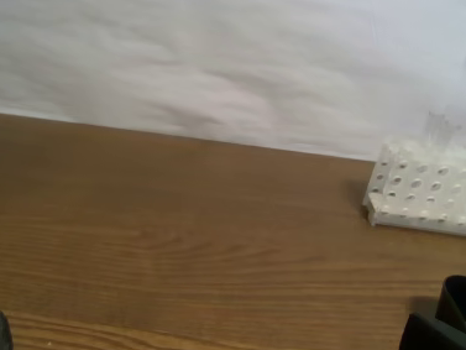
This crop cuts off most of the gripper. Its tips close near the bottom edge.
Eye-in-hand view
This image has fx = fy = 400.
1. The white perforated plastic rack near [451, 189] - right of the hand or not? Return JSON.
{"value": true}
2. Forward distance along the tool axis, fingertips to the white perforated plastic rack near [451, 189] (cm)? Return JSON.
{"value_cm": 33.1}
